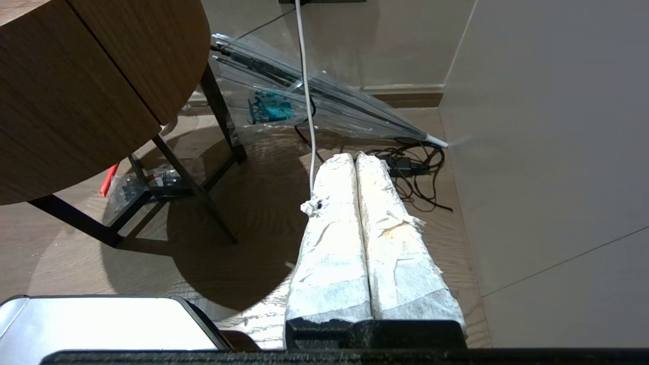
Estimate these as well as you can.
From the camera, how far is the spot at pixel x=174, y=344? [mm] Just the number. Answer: 422
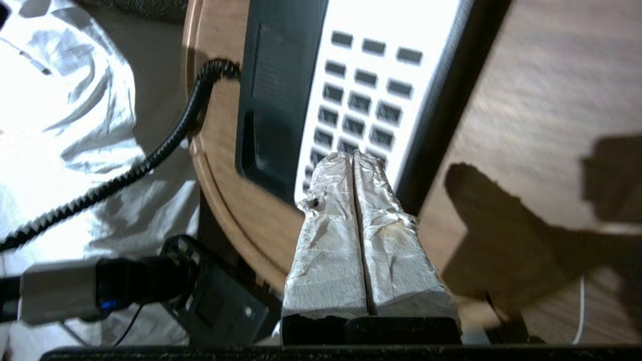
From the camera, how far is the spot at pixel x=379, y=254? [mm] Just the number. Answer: 81
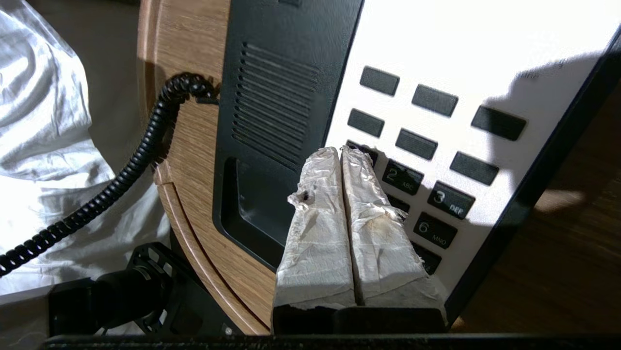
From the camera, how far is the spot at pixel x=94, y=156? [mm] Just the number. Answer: 499
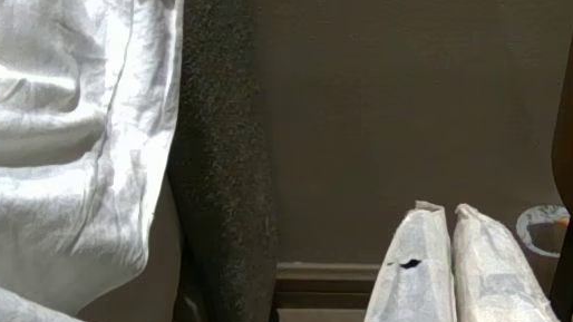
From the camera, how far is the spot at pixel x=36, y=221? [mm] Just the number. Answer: 310
